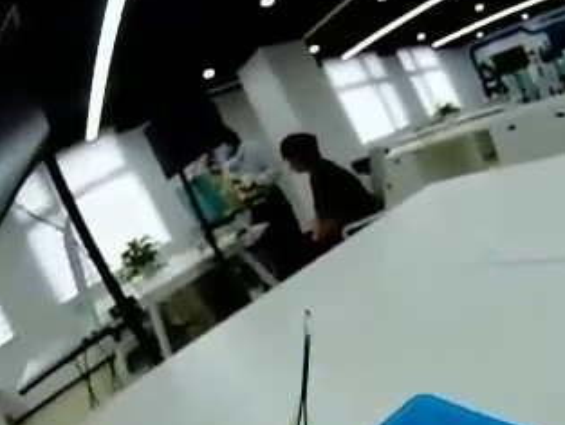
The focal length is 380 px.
the spot at pixel x=40, y=264 vs the spot at pixel x=378, y=420 depth delta	3.30 metres
the spot at pixel x=352, y=378 depth from viewpoint	0.35 metres
distance camera to the spot at pixel x=302, y=302	0.65 metres
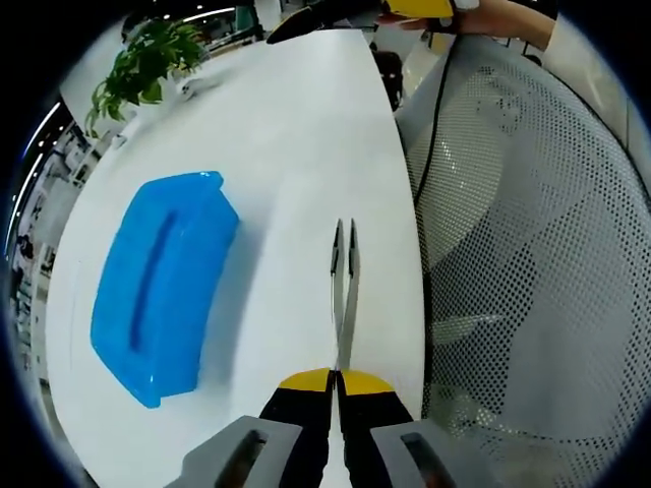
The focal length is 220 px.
the spot at pixel x=460, y=244 depth from viewpoint	0.15 metres
distance camera to the spot at pixel x=494, y=195	0.13 metres
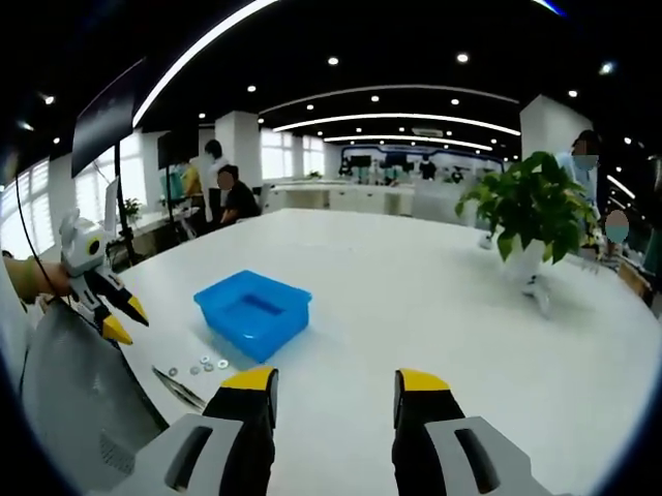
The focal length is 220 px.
the spot at pixel x=339, y=285 depth from viewpoint	0.45 metres
distance camera to the spot at pixel x=266, y=340	0.25 metres
